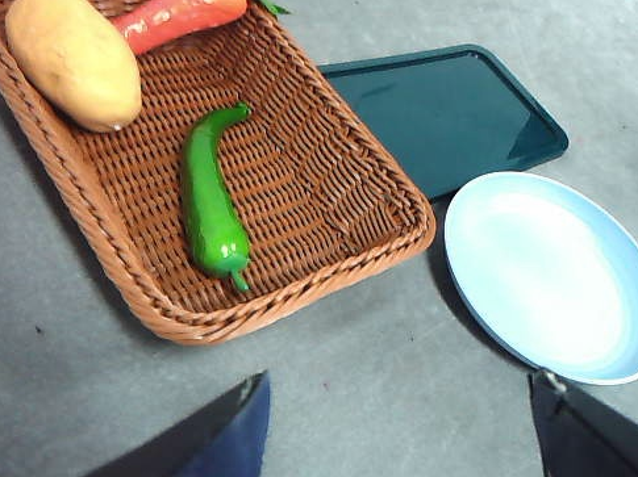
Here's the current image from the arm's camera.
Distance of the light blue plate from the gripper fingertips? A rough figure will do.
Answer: 0.39 meters
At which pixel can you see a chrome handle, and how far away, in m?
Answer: no chrome handle visible
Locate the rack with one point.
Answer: rack not found
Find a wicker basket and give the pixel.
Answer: (368, 234)
